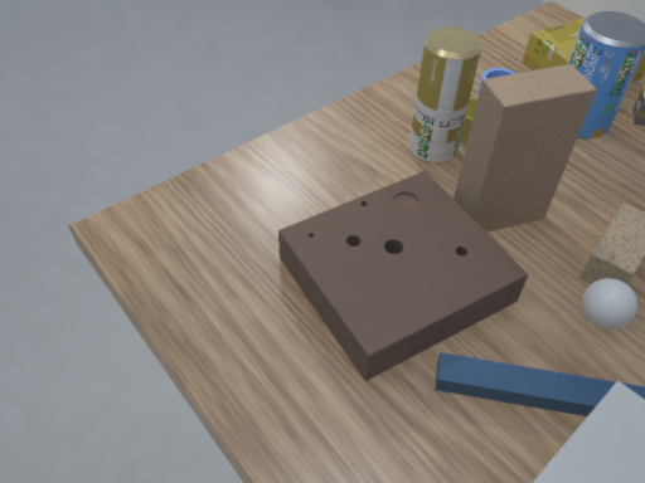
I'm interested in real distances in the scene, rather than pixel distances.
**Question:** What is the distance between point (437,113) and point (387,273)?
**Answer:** 0.191 meters

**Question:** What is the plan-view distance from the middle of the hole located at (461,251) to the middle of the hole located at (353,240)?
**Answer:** 0.093 meters

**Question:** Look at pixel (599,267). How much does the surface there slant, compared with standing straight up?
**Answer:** 0°

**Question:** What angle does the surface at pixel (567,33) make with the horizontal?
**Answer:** 0°

